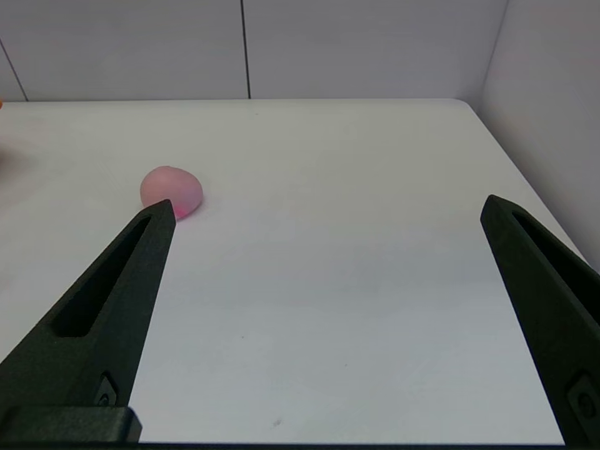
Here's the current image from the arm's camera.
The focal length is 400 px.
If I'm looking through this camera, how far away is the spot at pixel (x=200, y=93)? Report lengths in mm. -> 678 mm
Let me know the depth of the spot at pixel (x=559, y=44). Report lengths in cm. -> 47.6 cm
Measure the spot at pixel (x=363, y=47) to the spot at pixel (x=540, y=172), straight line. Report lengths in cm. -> 31.5 cm
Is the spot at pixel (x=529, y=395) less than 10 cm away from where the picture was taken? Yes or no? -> no
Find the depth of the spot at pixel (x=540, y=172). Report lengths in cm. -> 50.9 cm
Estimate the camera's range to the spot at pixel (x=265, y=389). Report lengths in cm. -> 28.1 cm
